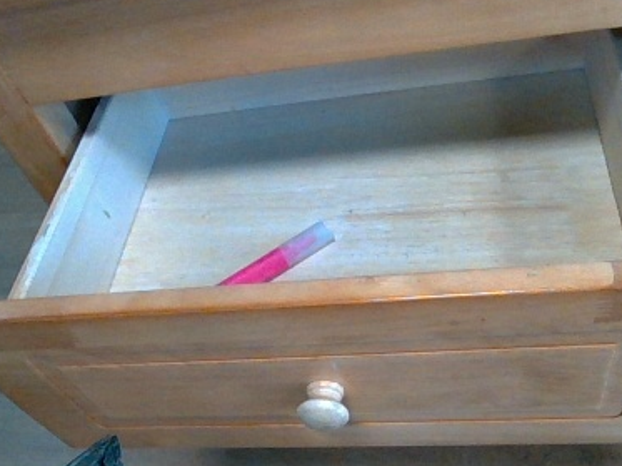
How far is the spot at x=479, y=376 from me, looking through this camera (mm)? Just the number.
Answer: 301
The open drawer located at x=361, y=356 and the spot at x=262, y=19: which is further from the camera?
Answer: spot at x=262, y=19
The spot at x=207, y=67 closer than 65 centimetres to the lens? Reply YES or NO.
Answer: YES
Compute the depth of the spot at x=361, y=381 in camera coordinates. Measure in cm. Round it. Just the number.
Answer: 32
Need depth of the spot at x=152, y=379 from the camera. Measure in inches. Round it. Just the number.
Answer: 13
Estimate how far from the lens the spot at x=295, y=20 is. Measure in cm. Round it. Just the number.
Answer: 36
